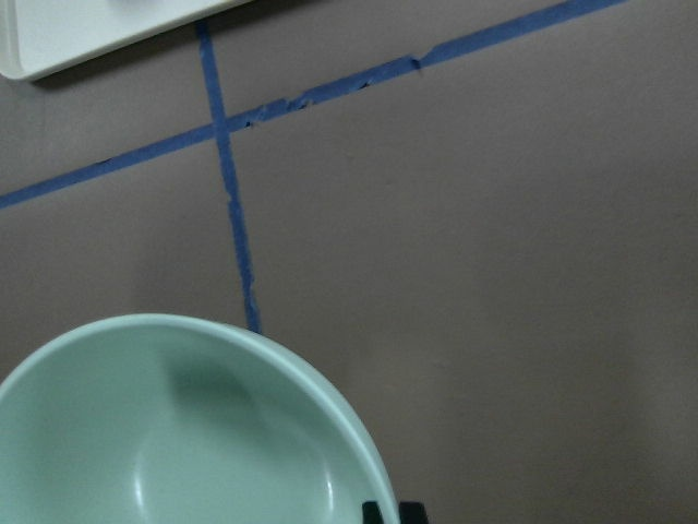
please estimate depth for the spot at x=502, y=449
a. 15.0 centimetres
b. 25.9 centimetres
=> b.
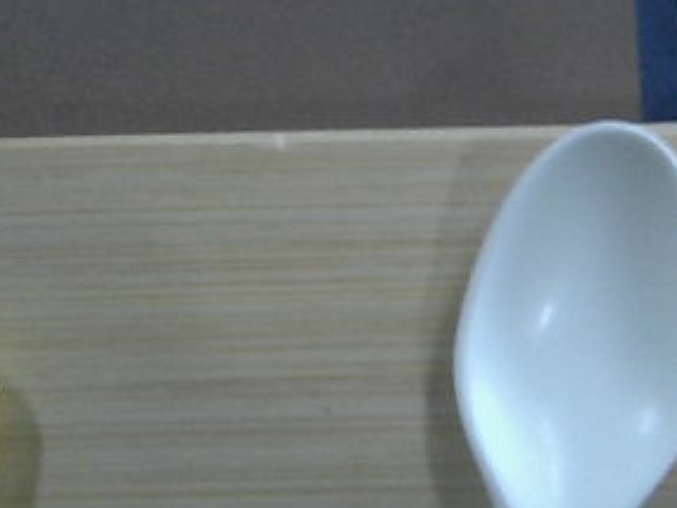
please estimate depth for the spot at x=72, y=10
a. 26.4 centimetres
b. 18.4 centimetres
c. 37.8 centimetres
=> b.
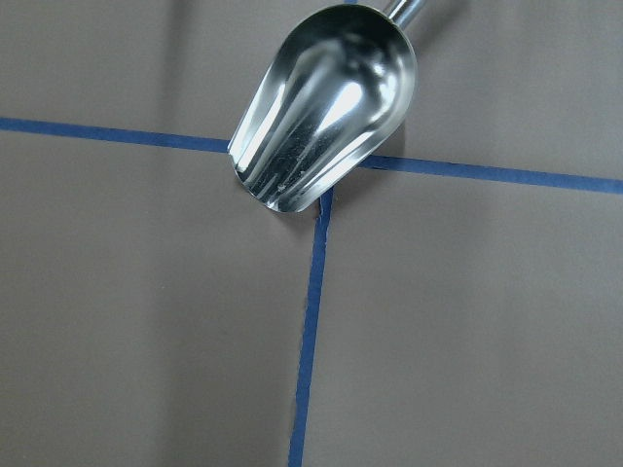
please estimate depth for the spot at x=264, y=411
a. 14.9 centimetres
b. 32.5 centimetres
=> b.
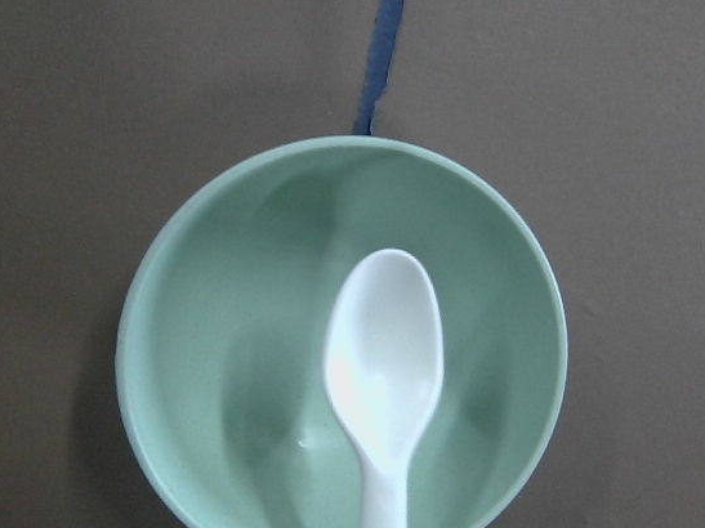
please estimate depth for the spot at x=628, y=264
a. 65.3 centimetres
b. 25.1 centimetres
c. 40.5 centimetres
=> b.
